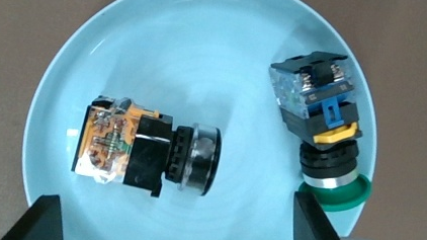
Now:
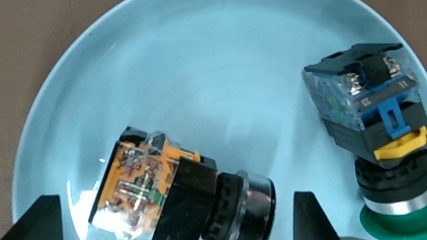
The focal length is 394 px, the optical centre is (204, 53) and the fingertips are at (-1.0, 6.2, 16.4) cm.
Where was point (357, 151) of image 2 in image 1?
[302, 135]
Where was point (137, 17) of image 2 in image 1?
[138, 7]
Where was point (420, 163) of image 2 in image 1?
[348, 151]
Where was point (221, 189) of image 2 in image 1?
[176, 138]
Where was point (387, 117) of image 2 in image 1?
[327, 111]
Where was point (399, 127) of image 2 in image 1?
[335, 120]
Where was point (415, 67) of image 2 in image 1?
[356, 75]
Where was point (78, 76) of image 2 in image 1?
[84, 50]
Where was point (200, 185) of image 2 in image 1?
[159, 135]
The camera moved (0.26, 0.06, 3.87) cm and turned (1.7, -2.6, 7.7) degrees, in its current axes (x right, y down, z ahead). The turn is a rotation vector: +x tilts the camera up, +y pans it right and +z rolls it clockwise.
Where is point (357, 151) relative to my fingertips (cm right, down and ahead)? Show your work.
Match in image 1: (302, 135)
Lens distortion: small
With the camera's turn undone = (302, 135) rotated by (-1.7, 2.6, -7.7) degrees = (333, 133)
Shift in x = 333 - 357 = -24 px
Pixels from centre = 333 - 204 = 129 px
Depth = (focal length * move right - pixels from centre * move ahead) / shift = (394 * 0.26 - 129 * 3.87) / (-24) = (102.44 - 499.23) / (-24) = -396.79 / (-24) = 16.5 cm
Right of the camera = (x - centre x) * depth / focal length = (357 - 204) * 16.5 / 394 = 6.4 cm
Down from the camera = (y - centre y) * depth / focal length = (151 - 53) * 16.5 / 394 = 4.1 cm
From the fingertips = (right, down, depth) - fingertips = (6.4, 4.1, 16.5) - (-1.0, 6.2, 16.4) = (7.4, -2.1, 0.1) cm
Between the fingers? no
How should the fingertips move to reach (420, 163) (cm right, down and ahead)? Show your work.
Match in image 1: (348, 151)
Lens distortion: small
With the camera's turn undone = (348, 151) rotated by (-1.7, 2.6, -7.7) degrees = (383, 143)
Shift in x = 383 - 420 = -37 px
Pixels from centre = 383 - 204 = 179 px
Depth = (focal length * move right - pixels from centre * move ahead) / shift = (394 * 0.26 - 179 * 3.87) / (-37) = (102.44 - 692.73) / (-37) = -590.29 / (-37) = 16.0 cm
Right of the camera = (x - centre x) * depth / focal length = (420 - 204) * 16.0 / 394 = 8.8 cm
Down from the camera = (y - centre y) * depth / focal length = (163 - 53) * 16.0 / 394 = 4.5 cm
From the fingertips = (right, down, depth) - fingertips = (8.8, 4.5, 16.0) - (-1.0, 6.2, 16.4) = (9.8, -1.7, -0.4) cm
Between the fingers? no
